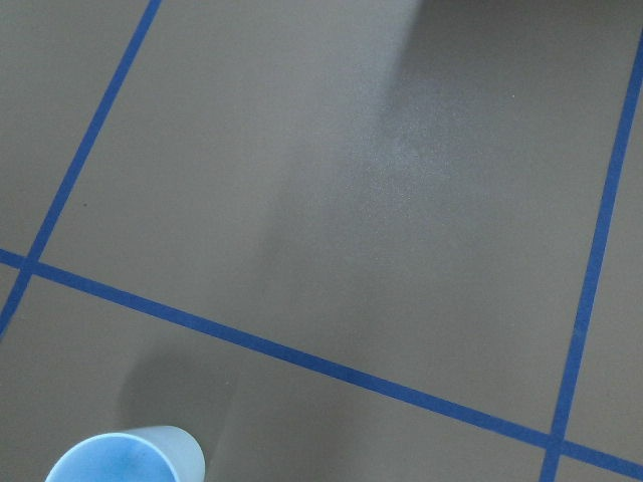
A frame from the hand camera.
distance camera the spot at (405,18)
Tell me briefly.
Depth: 0.384 m.
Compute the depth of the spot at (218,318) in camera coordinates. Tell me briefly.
It's about 0.339 m away.
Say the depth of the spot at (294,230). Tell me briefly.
Depth: 0.351 m.
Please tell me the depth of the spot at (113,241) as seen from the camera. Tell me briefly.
The camera is 0.351 m from the spot at (113,241).
